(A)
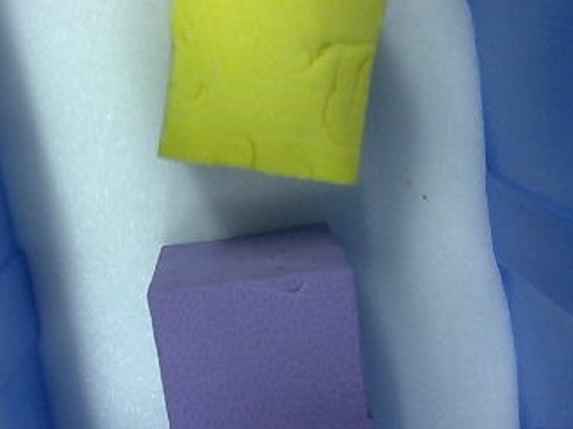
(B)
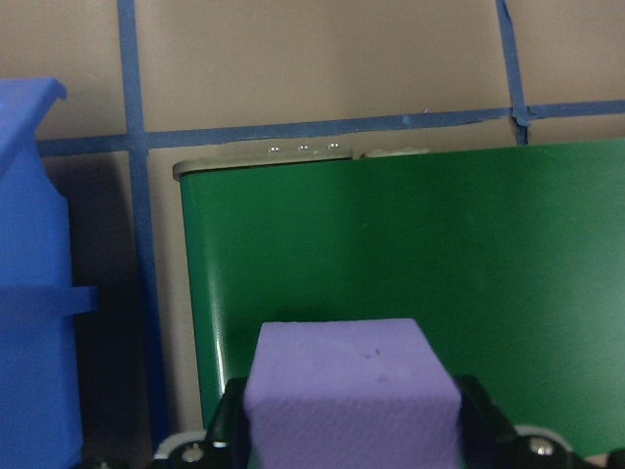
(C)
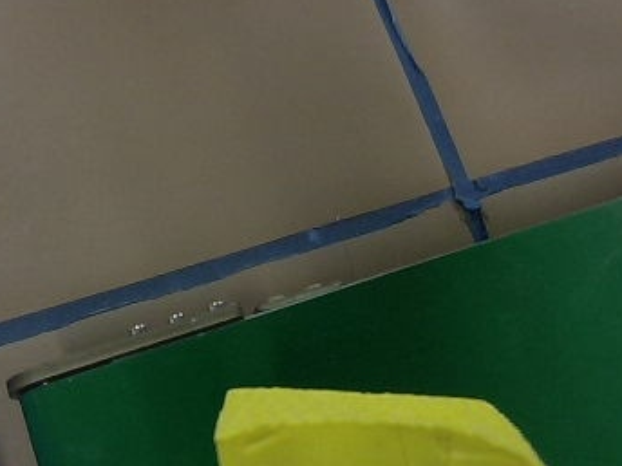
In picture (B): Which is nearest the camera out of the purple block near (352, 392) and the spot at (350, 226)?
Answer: the purple block near (352, 392)
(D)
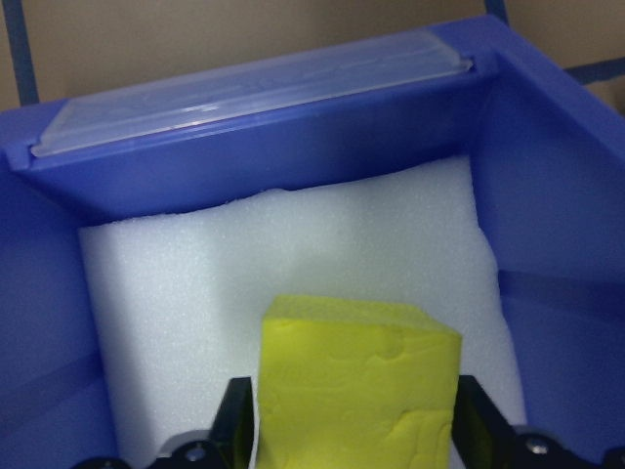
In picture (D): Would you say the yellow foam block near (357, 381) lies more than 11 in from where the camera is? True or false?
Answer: false
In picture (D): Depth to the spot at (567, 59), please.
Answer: about 8.8 in
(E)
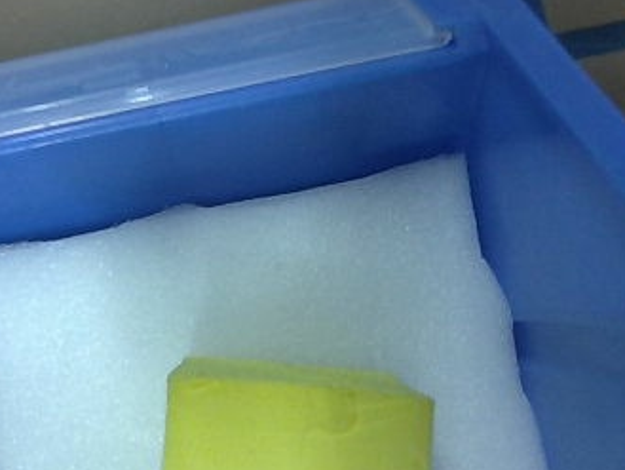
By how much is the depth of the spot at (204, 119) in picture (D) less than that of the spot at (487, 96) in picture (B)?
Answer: 5.5 in
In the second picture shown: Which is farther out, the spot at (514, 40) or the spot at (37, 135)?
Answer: the spot at (514, 40)
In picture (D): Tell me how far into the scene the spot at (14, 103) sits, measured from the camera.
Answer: about 8.8 in
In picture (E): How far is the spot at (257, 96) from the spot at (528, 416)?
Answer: about 4.8 in
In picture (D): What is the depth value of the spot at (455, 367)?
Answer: about 5.2 in
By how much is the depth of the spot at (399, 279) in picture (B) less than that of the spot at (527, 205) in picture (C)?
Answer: 7.8 in
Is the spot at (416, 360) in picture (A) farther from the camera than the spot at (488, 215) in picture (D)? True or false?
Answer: true
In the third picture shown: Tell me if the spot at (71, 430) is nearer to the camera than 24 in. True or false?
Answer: true
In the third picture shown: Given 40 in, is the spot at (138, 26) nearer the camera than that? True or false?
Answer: true
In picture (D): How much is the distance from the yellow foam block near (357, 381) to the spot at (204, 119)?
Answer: about 3.9 in
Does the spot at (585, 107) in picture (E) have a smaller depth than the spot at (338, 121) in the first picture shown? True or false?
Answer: true
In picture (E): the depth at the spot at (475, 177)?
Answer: about 10.3 in
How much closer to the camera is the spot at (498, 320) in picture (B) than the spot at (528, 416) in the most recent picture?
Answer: 1.9 in
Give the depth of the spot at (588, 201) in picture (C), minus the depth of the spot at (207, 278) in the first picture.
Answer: 6.6 in
